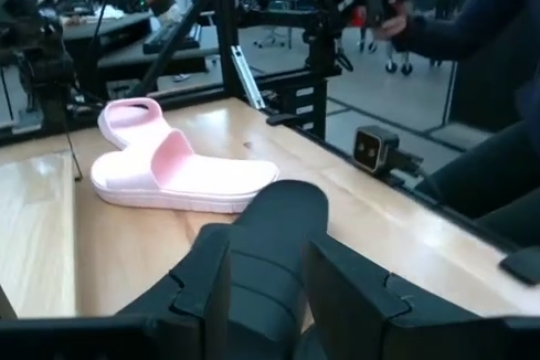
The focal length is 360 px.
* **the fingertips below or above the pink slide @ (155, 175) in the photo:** below
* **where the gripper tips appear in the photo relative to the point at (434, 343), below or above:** above
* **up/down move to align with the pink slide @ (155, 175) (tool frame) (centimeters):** 8.0 down
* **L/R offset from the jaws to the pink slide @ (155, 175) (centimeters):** 9.8 to the left
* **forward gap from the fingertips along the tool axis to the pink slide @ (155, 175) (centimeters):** 28.2
